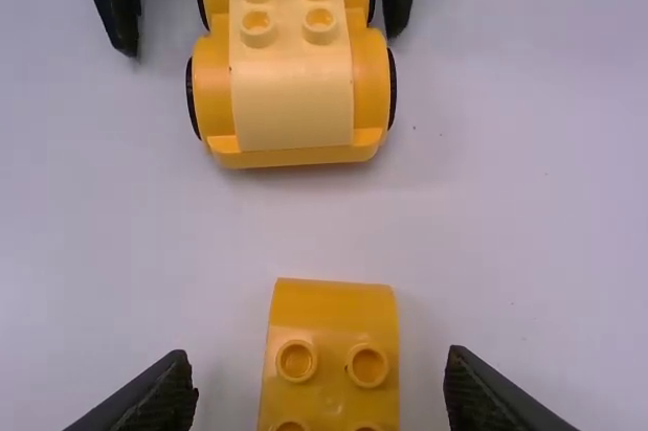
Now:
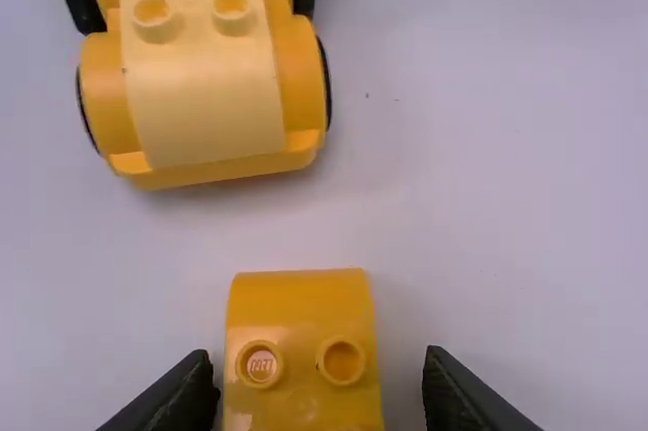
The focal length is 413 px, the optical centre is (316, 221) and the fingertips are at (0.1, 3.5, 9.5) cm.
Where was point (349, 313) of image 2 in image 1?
[378, 324]
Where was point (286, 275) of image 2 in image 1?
[322, 284]
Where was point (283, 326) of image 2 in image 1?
[318, 330]
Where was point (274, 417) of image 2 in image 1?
[305, 409]
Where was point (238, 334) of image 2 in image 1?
[279, 332]
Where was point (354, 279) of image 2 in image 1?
[383, 295]
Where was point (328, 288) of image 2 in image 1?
[360, 300]
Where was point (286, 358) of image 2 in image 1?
[319, 358]
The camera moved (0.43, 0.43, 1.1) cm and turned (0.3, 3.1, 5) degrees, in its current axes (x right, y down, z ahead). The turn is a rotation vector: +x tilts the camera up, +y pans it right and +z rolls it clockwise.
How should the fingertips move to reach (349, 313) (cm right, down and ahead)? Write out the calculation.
Match in image 1: (378, 324)
Lens distortion: small
Without the rotation = (378, 324) rotated by (-0.3, -3.1, -5) degrees = (364, 321)
Disparity in x = 364 − 349 = 15 px
Pixels from centre = 364 − 316 = 48 px
Depth = (focal length × move right − pixels from centre × move ahead) / disparity = (413 × 0.43 − 48 × 1.1) / 15 = (177.59 − 52.8) / 15 = 124.79 / 15 = 8.3 cm
Right of the camera = (x − centre x) × depth / focal length = (349 − 316) × 8.3 / 413 = 0.7 cm
Down from the camera = (y − centre y) × depth / focal length = (313 − 221) × 8.3 / 413 = 1.8 cm
From the fingertips = (right, down, depth) − fingertips = (0.7, 1.8, 8.3) − (0.1, 3.5, 9.5) = (0.6, -1.7, -1.2) cm
Between the fingers? no
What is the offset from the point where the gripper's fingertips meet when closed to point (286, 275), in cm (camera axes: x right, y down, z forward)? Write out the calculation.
Match in image 1: (322, 284)
Lens distortion: small
Without the rotation = (322, 284) rotated by (-0.3, -3.1, -5) degrees = (305, 286)
Disparity in x = 305 − 286 = 19 px
Pixels from centre = 305 − 316 = -11 px
Depth = (focal length × move right − pixels from centre × move ahead) / disparity = (413 × 0.43 − (-11) × 1.1) / 19 = (177.59 − (-12.1)) / 19 = 189.69 / 19 = 10.0 cm
Right of the camera = (x − centre x) × depth / focal length = (286 − 316) × 10.0 / 413 = -0.7 cm
Down from the camera = (y − centre y) × depth / focal length = (275 − 221) × 10.0 / 413 = 1.3 cm
From the fingertips = (right, down, depth) − fingertips = (-0.7, 1.3, 10.0) − (0.1, 3.5, 9.5) = (-0.8, -2.2, 0.5) cm
Between the fingers? maybe
